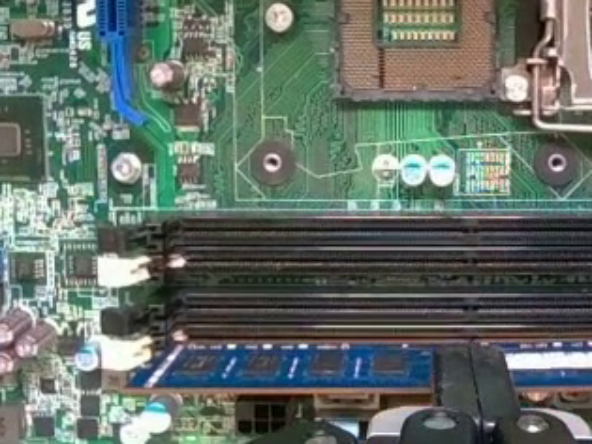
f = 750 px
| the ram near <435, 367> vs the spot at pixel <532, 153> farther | The spot at pixel <532, 153> |
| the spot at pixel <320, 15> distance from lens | 191 mm |
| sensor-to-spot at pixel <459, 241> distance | 191 mm |
